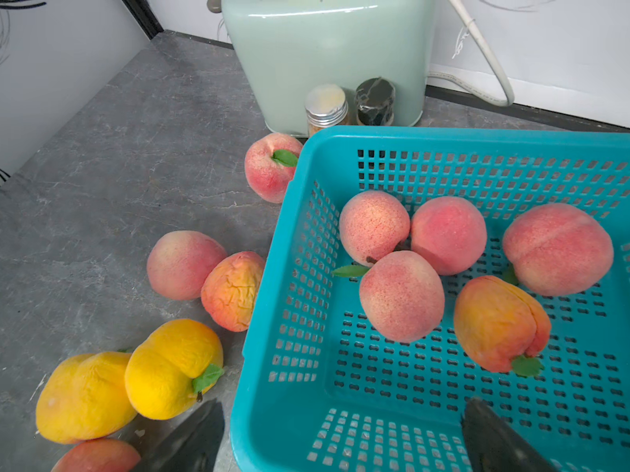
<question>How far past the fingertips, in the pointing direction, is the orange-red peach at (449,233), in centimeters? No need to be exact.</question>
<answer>15cm.</answer>
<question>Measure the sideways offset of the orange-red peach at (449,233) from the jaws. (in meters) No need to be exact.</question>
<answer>0.09m right.</answer>
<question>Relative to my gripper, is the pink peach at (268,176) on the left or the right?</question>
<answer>Left.</answer>
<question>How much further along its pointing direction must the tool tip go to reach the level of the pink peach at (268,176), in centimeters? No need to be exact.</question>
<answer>23cm.</answer>
